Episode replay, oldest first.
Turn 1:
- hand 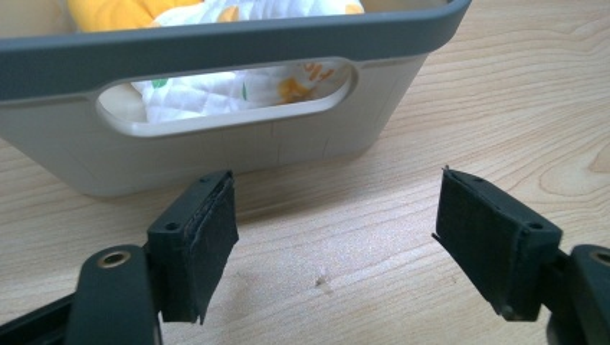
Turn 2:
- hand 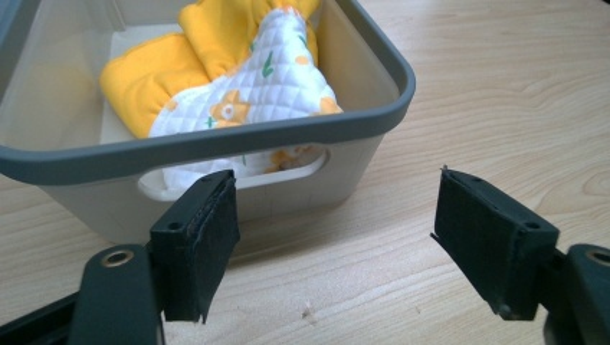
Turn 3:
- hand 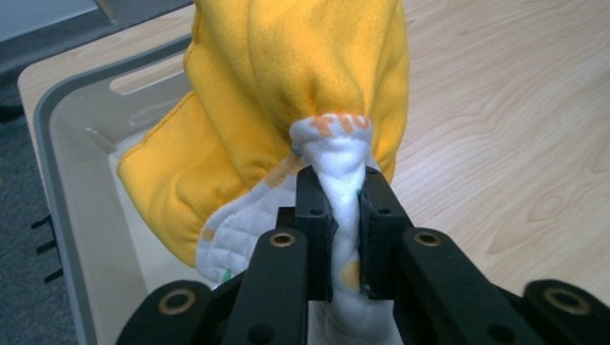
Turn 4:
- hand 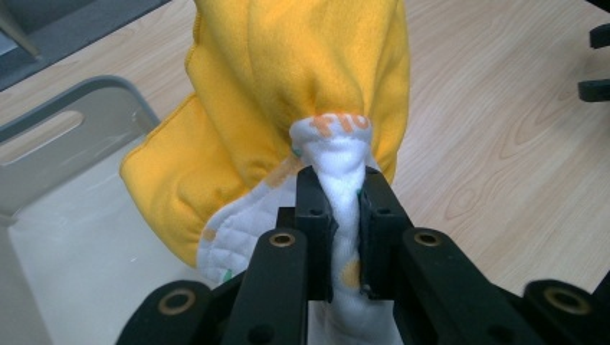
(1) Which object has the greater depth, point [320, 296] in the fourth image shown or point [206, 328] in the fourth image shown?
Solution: Point [320, 296] in the fourth image shown
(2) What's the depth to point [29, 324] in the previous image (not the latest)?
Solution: 816 millimetres
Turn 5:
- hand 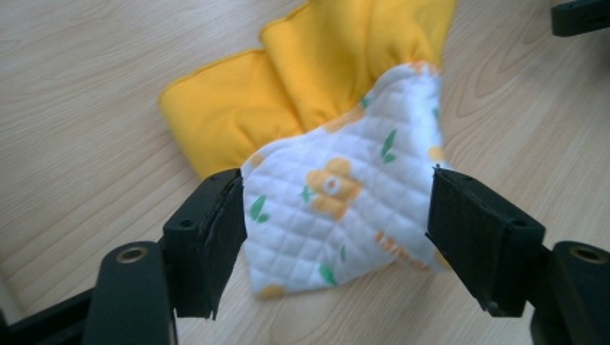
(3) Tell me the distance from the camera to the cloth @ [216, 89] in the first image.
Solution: 152 millimetres
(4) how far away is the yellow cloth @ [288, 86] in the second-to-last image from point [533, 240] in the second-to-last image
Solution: 325 millimetres
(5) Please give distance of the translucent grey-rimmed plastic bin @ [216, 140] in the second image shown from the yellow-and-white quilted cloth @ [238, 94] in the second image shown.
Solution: 78 millimetres
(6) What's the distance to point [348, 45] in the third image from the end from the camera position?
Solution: 88 millimetres
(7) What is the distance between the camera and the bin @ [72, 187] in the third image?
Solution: 246 millimetres
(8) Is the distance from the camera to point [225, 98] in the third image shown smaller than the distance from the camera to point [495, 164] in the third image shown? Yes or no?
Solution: Yes
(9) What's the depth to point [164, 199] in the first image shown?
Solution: 154 millimetres
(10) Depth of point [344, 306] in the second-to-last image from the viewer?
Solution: 84 millimetres
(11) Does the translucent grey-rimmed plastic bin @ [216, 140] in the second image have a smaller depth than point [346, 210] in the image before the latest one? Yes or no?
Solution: No
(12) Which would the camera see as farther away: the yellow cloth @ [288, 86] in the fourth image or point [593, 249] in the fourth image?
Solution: Point [593, 249] in the fourth image
